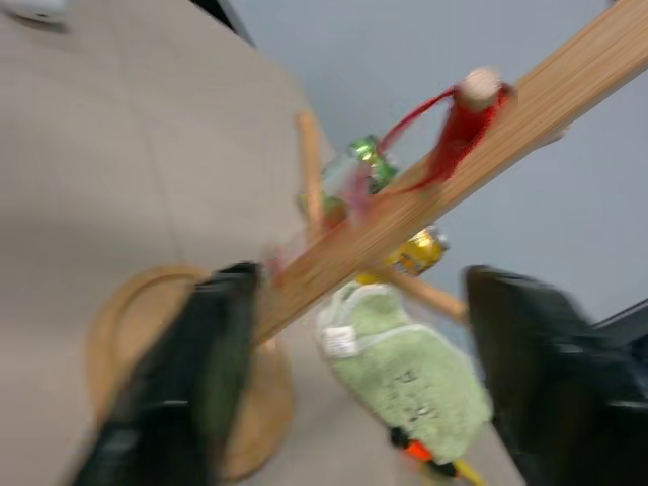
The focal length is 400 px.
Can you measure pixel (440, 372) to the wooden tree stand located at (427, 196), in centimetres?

33.5 cm

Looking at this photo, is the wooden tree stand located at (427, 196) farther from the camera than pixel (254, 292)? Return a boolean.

true

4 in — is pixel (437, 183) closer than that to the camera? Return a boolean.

false

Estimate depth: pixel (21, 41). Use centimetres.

30.6 cm

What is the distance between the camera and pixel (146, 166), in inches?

13.0 in

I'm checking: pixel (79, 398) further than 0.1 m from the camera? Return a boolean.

true

